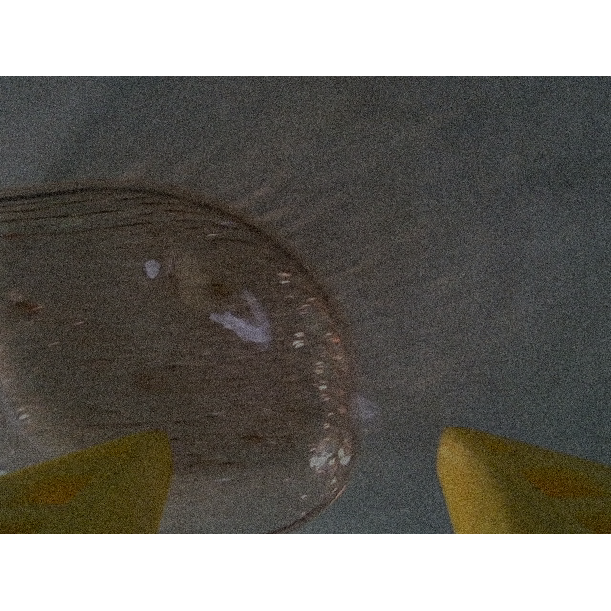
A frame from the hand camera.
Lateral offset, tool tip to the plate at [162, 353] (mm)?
Left 48 mm.
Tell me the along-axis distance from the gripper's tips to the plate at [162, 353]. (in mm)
40 mm.
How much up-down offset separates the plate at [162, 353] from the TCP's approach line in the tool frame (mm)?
Up 2 mm.
